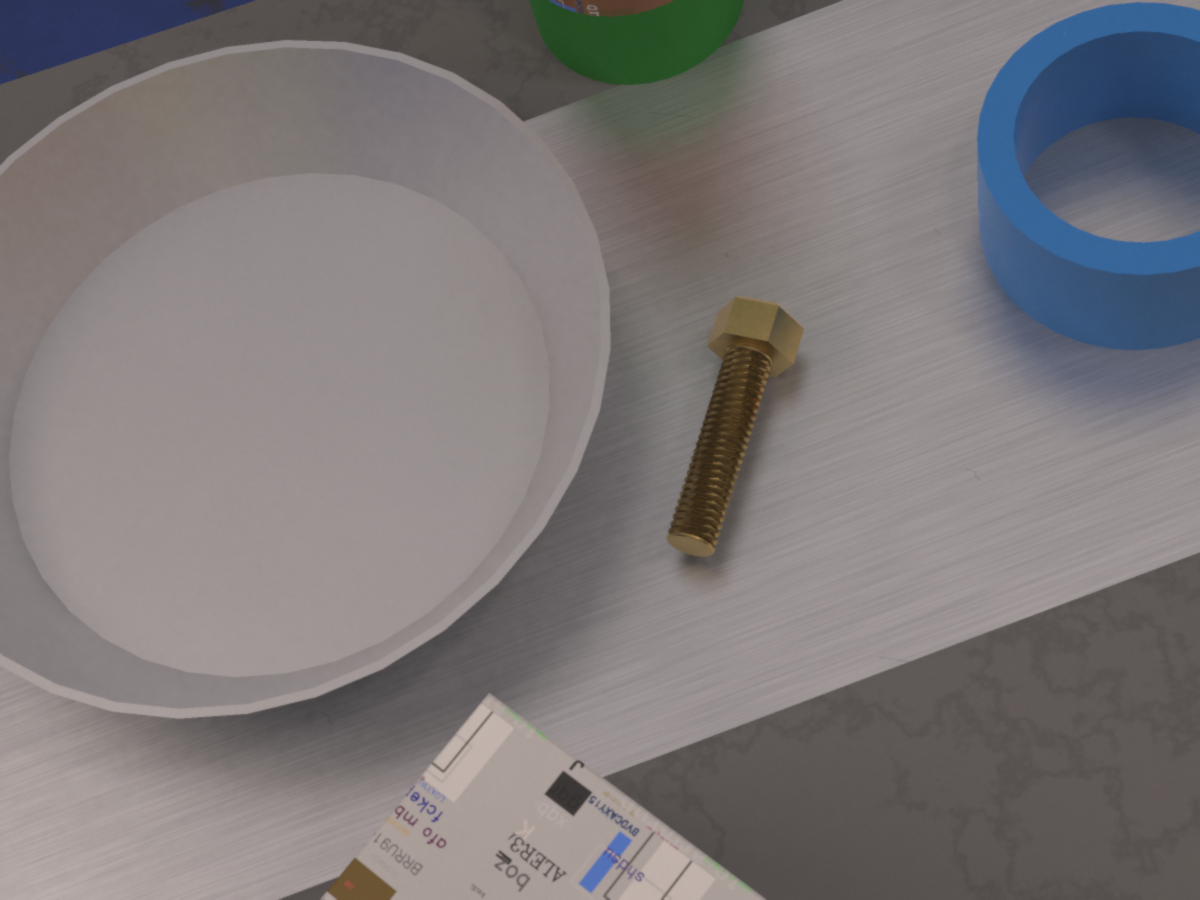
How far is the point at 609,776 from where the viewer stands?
2.133ft

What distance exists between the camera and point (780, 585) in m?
0.67

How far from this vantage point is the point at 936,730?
2.098 feet

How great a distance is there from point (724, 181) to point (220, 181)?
178mm

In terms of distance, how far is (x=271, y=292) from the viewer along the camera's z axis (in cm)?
73.9

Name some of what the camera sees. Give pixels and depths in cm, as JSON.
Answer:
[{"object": "pan", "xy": [280, 373], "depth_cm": 72.5}]

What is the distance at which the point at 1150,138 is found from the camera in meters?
0.71

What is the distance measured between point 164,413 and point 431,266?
0.336 ft

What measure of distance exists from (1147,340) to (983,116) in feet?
0.28

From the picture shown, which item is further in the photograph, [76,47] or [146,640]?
[76,47]

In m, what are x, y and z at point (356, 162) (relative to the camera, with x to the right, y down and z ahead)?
(-0.085, -0.100, 0.751)

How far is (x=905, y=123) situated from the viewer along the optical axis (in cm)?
73.0

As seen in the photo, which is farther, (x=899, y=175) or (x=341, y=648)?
(x=899, y=175)

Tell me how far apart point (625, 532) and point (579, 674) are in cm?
4.9

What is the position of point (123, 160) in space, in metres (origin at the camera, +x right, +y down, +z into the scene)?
(-0.165, -0.100, 0.746)

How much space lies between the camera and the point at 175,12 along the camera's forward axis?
66.92 inches

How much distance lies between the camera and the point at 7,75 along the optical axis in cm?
170.1

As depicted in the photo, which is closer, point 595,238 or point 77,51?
point 595,238
